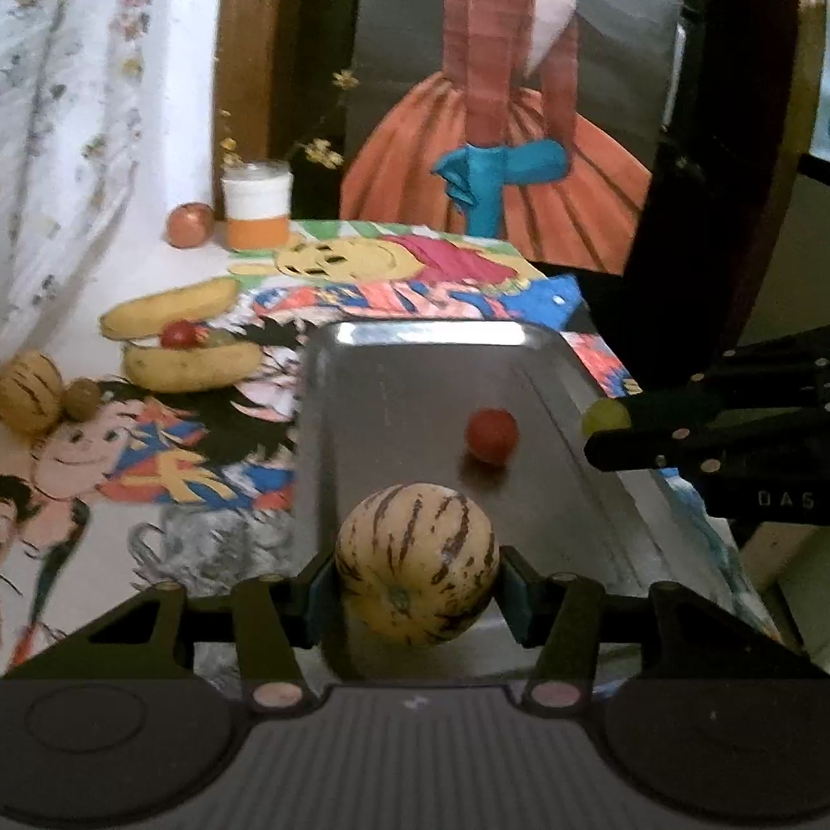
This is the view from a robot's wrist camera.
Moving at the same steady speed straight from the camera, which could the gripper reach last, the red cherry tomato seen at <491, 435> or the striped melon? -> The red cherry tomato.
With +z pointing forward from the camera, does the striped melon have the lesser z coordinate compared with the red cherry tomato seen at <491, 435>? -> Yes.
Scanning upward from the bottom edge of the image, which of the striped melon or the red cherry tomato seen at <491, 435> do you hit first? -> The striped melon.
